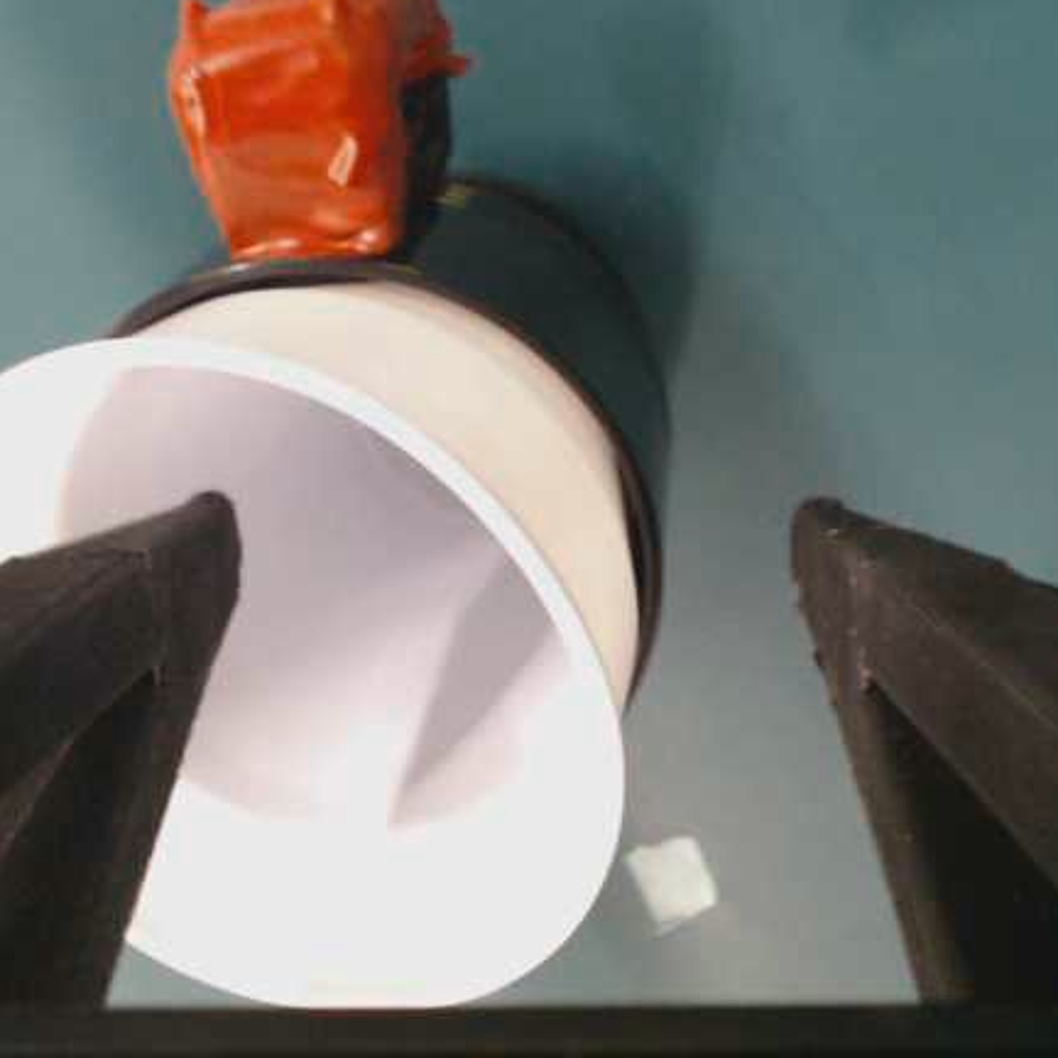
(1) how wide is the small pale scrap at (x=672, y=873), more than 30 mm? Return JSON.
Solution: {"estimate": false}
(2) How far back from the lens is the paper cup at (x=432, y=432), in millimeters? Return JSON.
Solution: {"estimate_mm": 132}
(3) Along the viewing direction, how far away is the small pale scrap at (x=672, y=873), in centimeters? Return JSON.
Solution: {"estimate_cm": 26.1}
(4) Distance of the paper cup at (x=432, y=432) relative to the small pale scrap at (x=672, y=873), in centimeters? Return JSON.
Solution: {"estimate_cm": 14.8}
